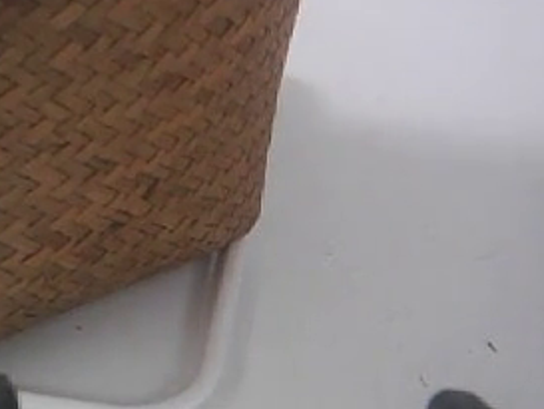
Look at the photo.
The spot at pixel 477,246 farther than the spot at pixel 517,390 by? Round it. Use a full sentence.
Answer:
The distance from the camera to the spot at pixel 477,246 exceeds that to the spot at pixel 517,390 by 6 cm.
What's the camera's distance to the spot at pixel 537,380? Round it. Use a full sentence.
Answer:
Looking through the camera, the spot at pixel 537,380 is about 35 cm away.
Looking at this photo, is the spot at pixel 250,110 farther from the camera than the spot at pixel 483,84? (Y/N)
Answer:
N.
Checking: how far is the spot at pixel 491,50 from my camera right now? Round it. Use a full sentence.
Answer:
The photo places the spot at pixel 491,50 at a depth of 54 cm.
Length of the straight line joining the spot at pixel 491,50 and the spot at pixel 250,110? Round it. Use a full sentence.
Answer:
The actual distance between the spot at pixel 491,50 and the spot at pixel 250,110 is close to 26 cm.
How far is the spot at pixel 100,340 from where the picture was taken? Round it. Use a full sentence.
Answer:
The spot at pixel 100,340 has a depth from the camera of 34 cm.
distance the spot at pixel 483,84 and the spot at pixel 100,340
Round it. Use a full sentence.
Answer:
In the real scene, the spot at pixel 483,84 and the spot at pixel 100,340 are separated by 26 cm, point to point.
